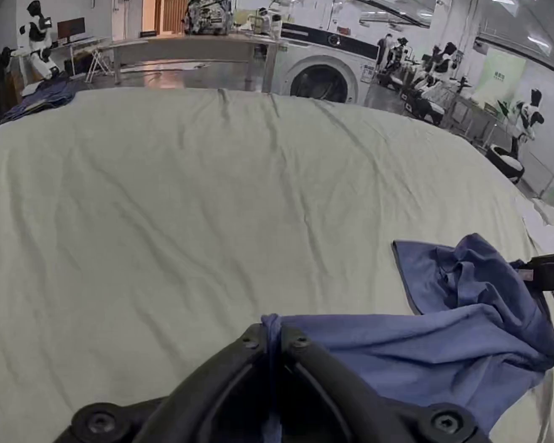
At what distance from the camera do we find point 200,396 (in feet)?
0.211

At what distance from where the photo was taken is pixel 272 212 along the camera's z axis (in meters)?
0.316

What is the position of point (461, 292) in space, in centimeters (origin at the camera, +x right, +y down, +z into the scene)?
(24.1, 9.3, 24.5)

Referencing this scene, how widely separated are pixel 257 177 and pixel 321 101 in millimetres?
559

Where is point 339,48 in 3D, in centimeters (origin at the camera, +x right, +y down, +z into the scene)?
(34.6, -93.4, 105.0)

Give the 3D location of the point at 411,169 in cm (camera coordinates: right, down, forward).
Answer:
(31.1, -11.8, 49.1)

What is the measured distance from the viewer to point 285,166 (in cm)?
39.9

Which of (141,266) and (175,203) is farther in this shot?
(175,203)

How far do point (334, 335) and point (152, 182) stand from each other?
0.306m

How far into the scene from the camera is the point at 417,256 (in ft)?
0.984

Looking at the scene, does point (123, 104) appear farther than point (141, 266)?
Yes

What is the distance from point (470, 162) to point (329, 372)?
951 mm

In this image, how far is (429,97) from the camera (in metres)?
3.321

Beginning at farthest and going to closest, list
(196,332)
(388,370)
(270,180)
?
(270,180) > (196,332) > (388,370)

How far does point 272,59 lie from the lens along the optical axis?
3.563 ft

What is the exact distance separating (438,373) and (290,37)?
138.1cm

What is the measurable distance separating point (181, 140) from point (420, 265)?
450mm

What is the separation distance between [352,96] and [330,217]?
4.159ft

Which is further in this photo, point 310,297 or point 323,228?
point 323,228

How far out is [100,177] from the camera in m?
0.301

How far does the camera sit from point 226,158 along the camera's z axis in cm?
38.8

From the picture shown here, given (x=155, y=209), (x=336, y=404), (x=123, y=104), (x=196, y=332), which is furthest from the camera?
(x=123, y=104)

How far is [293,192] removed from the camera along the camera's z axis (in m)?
0.354
